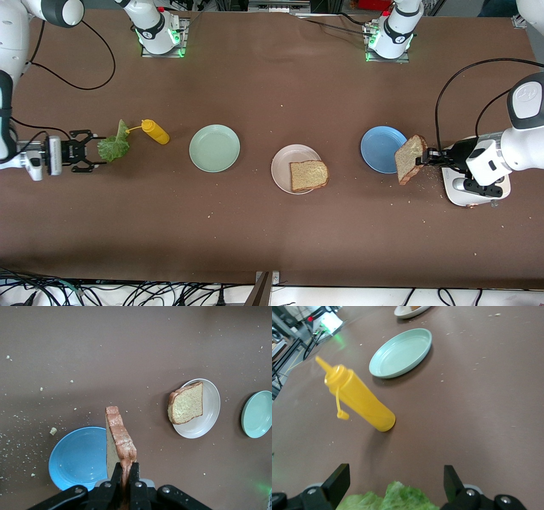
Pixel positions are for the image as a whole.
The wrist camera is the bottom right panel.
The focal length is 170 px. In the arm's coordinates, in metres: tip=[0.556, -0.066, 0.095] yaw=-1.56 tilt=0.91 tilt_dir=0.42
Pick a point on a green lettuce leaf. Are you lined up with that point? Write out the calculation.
Green lettuce leaf: pixel (395, 499)
Spot straight below the gripper: (432, 489)
Error right in the picture ≈ -0.052 m
Error up in the picture ≈ -0.009 m
Picture right, in the arm's axes = (cos(yaw), sin(yaw)) = (cos(-1.56), sin(-1.56)) = (0.011, -1.000)
Picture up, in the arm's axes = (-sin(yaw), cos(yaw)) = (1.000, 0.011)
Move = error right × picture right + error up × picture up = -0.052 × (0.011, -1.000) + (-0.009) × (1.000, 0.011) = (-0.010, 0.052) m
Target = tip + move = (0.556, -0.066) + (-0.010, 0.052) = (0.546, -0.014) m
Length of the move = √((-0.010)² + 0.052²) = 0.053 m
Lined up (within 0.02 m)? 0.053 ≥ 0.02, so no
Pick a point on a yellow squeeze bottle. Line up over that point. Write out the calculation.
Yellow squeeze bottle: pixel (359, 399)
Spot straight below the gripper: (432, 489)
Error right in the picture ≈ -0.066 m
Error up in the picture ≈ 0.114 m
Picture right, in the arm's axes = (cos(yaw), sin(yaw)) = (cos(-1.56), sin(-1.56)) = (0.011, -1.000)
Picture up, in the arm's axes = (-sin(yaw), cos(yaw)) = (1.000, 0.011)
Move = error right × picture right + error up × picture up = -0.066 × (0.011, -1.000) + 0.114 × (1.000, 0.011) = (0.113, 0.067) m
Target = tip + move = (0.556, -0.066) + (0.113, 0.067) = (0.669, 0.001) m
Length of the move = √(0.113² + 0.067²) = 0.131 m
Lined up before the move (within 0.02 m)? 0.131 ≥ 0.02, so no
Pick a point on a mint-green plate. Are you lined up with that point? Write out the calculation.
Mint-green plate: pixel (399, 352)
Spot straight below the gripper: (432, 489)
Error right in the picture ≈ -0.063 m
Error up in the picture ≈ 0.393 m
Picture right, in the arm's axes = (cos(yaw), sin(yaw)) = (cos(-1.56), sin(-1.56)) = (0.011, -1.000)
Picture up, in the arm's axes = (-sin(yaw), cos(yaw)) = (1.000, 0.011)
Move = error right × picture right + error up × picture up = -0.063 × (0.011, -1.000) + 0.393 × (1.000, 0.011) = (0.392, 0.067) m
Target = tip + move = (0.556, -0.066) + (0.392, 0.067) = (0.948, 0.001) m
Length of the move = √(0.392² + 0.067²) = 0.398 m
Lined up (within 0.02 m)? 0.398 ≥ 0.02, so no
